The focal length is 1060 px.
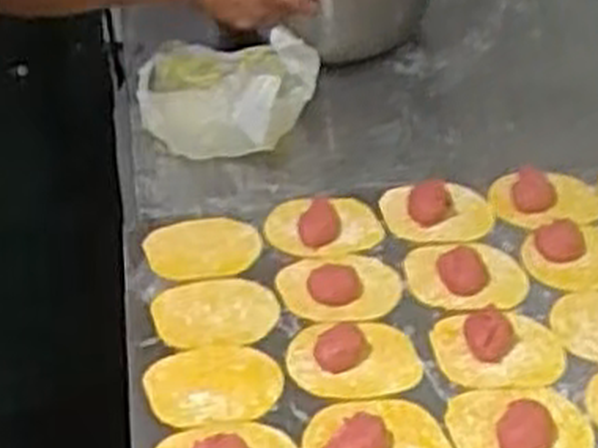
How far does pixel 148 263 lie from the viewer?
79.8 centimetres

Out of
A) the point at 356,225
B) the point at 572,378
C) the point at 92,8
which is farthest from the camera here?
the point at 92,8

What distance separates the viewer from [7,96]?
96.7 cm

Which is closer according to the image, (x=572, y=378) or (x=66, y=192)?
(x=572, y=378)

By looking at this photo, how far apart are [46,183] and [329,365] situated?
0.431 metres

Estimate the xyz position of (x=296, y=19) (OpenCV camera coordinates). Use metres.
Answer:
(-0.001, -0.176, 0.936)

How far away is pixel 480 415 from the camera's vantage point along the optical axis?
0.655 metres

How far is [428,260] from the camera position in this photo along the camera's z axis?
78.1 centimetres

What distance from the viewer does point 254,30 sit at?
0.963m

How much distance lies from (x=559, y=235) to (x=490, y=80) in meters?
0.257

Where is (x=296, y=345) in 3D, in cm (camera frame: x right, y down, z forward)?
(-0.1, 8.2, 71.6)

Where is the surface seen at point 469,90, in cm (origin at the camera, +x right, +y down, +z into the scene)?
(16.1, -12.5, 100.6)

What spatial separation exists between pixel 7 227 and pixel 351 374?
506mm

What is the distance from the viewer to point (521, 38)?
1058mm

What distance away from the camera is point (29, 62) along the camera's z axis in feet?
3.032

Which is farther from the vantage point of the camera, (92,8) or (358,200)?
(92,8)

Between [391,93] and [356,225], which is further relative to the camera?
[391,93]

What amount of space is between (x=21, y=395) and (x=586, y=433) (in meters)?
0.712

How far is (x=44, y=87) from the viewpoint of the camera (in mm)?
952

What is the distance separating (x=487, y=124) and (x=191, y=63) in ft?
0.869

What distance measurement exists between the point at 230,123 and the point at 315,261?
0.148 metres

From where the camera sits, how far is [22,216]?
1.050 metres

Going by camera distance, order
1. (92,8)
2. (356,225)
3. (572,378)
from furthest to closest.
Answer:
1. (92,8)
2. (356,225)
3. (572,378)
